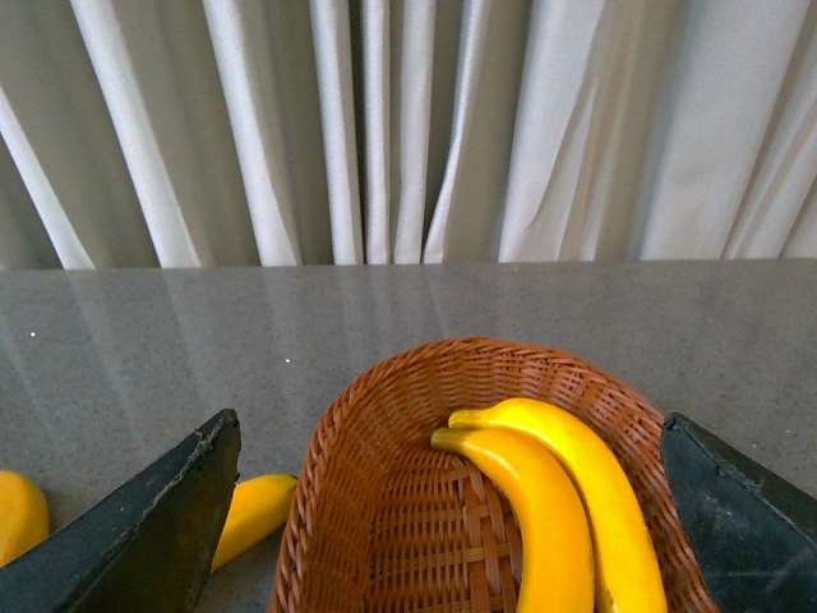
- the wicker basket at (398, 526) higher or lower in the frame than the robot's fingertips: Lower.
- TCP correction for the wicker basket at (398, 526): Left 1.5 centimeters; down 22.1 centimeters.
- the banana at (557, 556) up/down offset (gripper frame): Down 17.5 centimeters.
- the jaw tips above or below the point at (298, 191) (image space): Below.
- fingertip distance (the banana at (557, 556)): 21.0 centimeters.
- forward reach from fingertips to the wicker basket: 14.3 centimeters.
